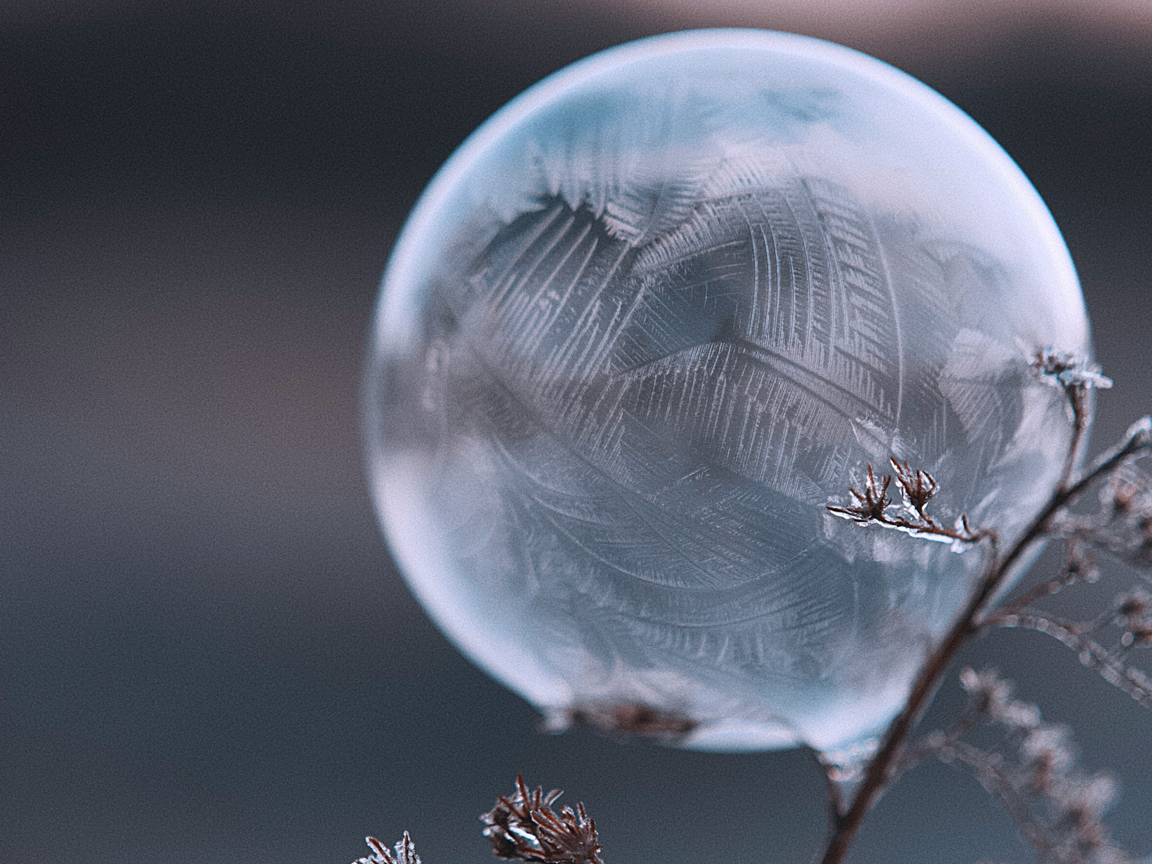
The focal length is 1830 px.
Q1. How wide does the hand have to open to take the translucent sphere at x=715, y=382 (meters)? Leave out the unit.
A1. 0.048

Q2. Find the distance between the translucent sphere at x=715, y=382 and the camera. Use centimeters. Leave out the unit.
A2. 12.8

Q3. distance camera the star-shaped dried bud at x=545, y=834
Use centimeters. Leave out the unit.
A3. 12.6

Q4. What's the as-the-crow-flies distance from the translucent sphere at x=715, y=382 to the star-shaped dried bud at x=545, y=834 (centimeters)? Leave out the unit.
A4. 3.4

